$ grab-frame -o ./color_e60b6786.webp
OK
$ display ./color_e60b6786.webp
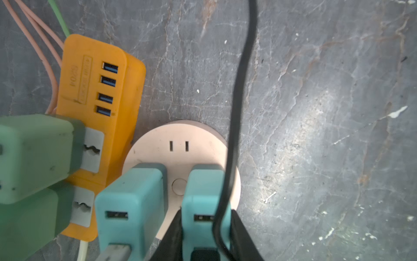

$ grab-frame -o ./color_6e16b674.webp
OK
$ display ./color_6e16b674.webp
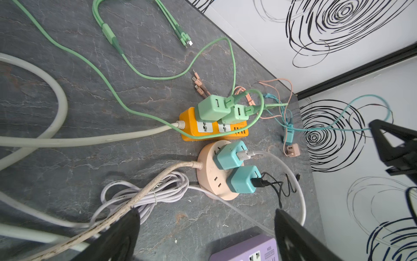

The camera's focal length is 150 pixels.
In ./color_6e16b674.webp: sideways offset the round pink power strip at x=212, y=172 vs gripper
Right: 11 millimetres

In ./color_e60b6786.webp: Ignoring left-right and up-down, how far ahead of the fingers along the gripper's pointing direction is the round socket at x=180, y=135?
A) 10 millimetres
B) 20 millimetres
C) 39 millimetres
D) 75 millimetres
C)

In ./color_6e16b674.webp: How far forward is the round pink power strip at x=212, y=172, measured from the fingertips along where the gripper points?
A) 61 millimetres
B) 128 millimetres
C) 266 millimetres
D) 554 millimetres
B)

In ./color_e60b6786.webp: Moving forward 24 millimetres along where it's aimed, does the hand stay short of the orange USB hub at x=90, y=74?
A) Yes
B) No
A)

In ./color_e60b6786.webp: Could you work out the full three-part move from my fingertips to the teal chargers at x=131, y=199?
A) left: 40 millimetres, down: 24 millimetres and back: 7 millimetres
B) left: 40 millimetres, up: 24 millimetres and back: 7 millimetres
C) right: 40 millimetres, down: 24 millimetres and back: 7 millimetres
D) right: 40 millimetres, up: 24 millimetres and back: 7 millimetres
B)

